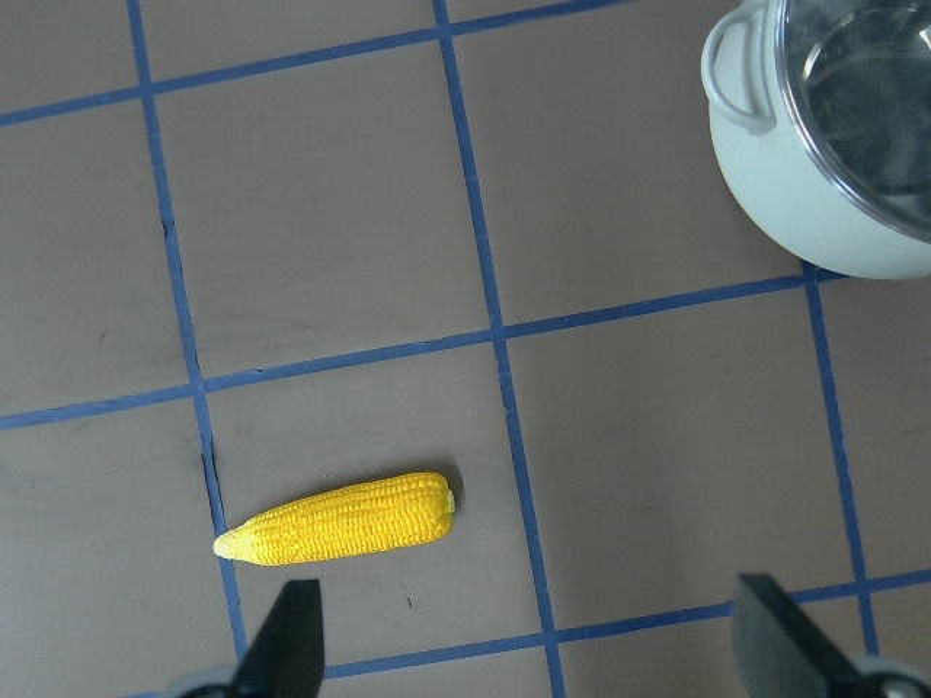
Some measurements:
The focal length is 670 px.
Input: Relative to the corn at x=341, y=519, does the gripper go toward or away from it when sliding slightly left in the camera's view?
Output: toward
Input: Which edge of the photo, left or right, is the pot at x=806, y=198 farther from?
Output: left
